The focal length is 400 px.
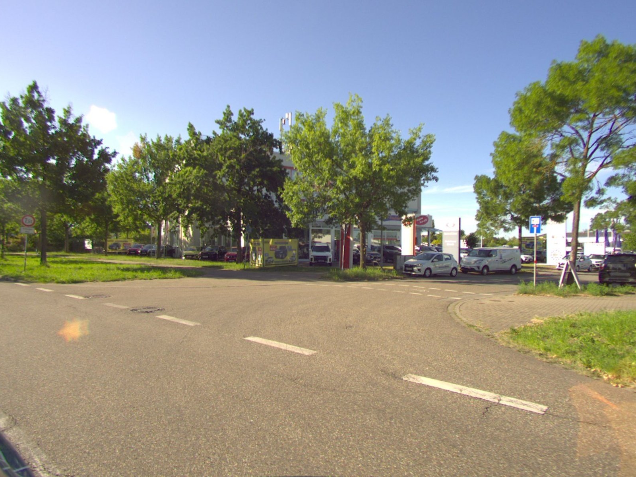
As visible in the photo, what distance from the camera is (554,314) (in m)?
10.1

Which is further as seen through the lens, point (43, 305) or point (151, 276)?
point (151, 276)

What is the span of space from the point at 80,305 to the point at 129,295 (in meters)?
2.66

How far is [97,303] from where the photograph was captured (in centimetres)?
1069

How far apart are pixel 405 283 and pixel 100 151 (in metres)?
19.8

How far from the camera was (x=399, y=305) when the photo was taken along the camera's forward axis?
11.5 meters

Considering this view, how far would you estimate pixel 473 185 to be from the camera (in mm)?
32334

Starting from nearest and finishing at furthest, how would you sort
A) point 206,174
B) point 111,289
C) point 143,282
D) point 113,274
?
point 111,289
point 143,282
point 113,274
point 206,174

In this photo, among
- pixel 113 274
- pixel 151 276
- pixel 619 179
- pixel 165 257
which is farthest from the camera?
pixel 165 257

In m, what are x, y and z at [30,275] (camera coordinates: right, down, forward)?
(-13.97, 1.76, 18.74)

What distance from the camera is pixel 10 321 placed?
304 inches

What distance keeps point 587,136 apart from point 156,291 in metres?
16.8

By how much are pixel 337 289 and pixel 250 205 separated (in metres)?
12.4

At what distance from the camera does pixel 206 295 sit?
43.3 ft

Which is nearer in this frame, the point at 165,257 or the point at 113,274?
the point at 113,274

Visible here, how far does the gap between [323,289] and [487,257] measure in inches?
647

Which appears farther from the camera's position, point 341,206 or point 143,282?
point 341,206

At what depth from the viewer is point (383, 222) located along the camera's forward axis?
25.1 metres

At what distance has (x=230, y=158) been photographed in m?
25.3

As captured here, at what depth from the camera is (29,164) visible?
2238 centimetres

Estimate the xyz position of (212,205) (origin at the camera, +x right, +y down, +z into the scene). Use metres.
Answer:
(-8.44, -2.52, 31.25)

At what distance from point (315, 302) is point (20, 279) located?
45.8ft

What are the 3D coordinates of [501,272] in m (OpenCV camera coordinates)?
(12.89, 2.31, 28.53)
